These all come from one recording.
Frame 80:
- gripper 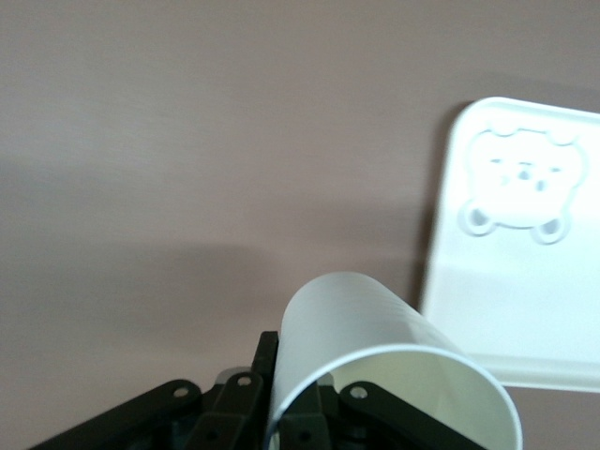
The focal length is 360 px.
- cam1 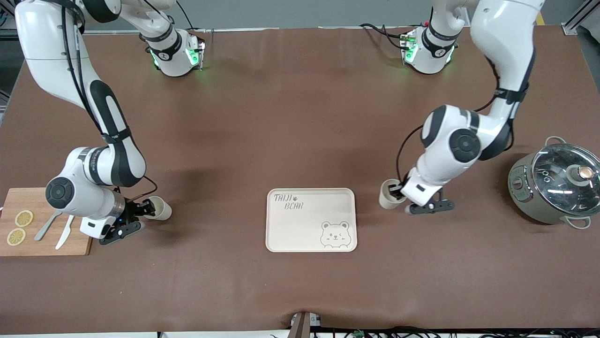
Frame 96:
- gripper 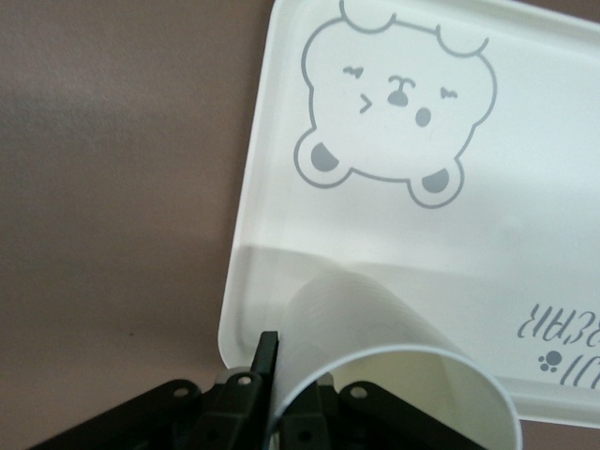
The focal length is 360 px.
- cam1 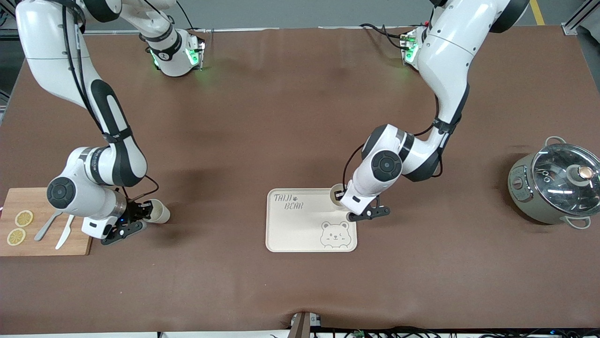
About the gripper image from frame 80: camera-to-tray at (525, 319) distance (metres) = 0.298
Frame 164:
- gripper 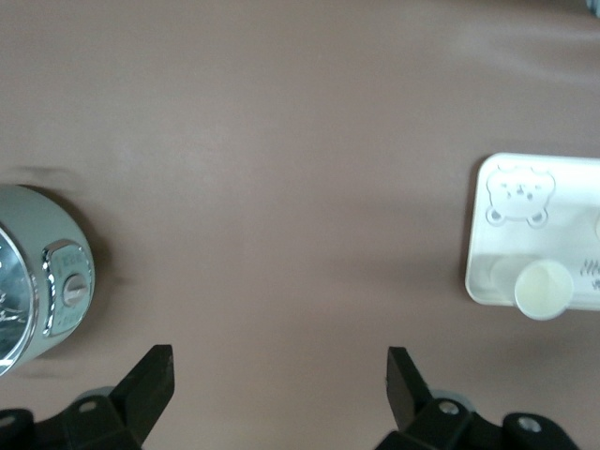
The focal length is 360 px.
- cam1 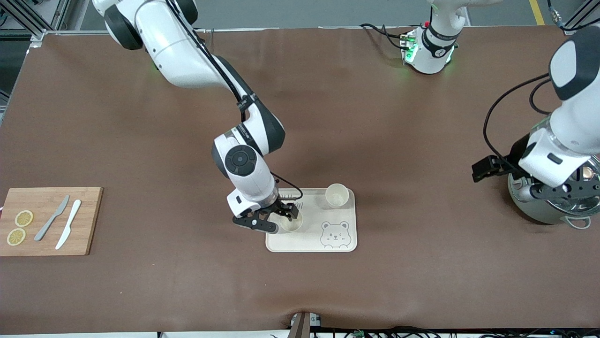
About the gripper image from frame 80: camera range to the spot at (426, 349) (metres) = 0.106
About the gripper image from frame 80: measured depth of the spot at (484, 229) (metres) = 0.284
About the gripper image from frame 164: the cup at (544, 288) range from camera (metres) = 0.463
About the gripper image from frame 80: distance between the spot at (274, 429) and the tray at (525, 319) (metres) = 0.275
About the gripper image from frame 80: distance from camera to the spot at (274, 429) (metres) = 0.103
